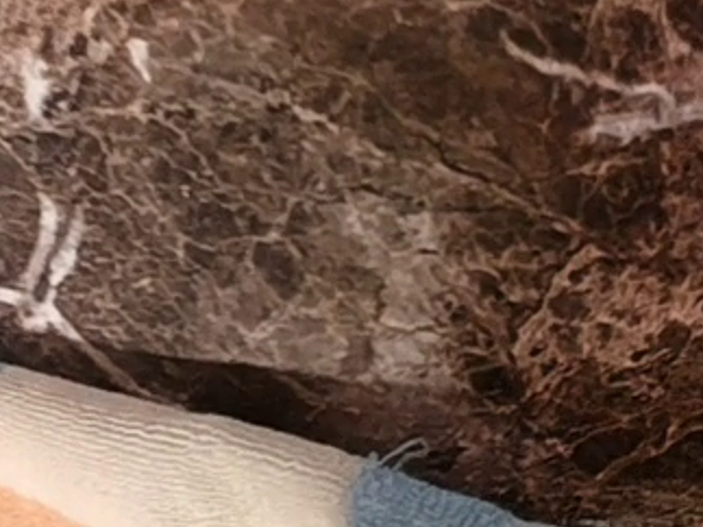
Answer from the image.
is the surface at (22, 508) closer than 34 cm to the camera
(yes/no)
yes
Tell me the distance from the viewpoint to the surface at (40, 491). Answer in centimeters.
roughly 15.0 cm
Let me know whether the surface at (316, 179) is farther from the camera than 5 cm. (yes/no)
yes
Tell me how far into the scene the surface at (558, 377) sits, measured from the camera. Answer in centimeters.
roughly 11.0 cm
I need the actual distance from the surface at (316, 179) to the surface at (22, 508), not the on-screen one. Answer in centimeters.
roughly 10.6 cm
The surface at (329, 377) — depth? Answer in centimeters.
roughly 12.7 cm
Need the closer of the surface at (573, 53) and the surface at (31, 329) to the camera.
the surface at (573, 53)
